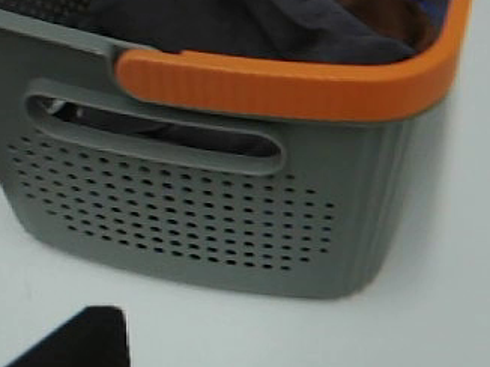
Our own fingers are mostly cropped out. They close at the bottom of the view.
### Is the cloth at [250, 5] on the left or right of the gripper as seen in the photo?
left

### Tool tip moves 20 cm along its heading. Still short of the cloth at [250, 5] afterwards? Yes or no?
yes

